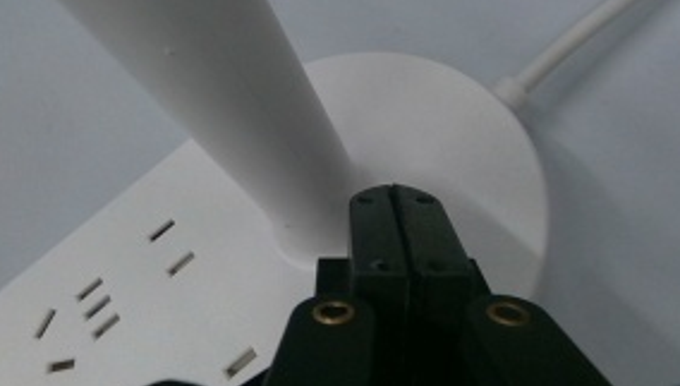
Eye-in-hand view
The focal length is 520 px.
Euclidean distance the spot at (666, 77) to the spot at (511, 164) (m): 0.069
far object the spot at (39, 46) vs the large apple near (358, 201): Not in this picture
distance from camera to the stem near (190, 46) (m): 0.064
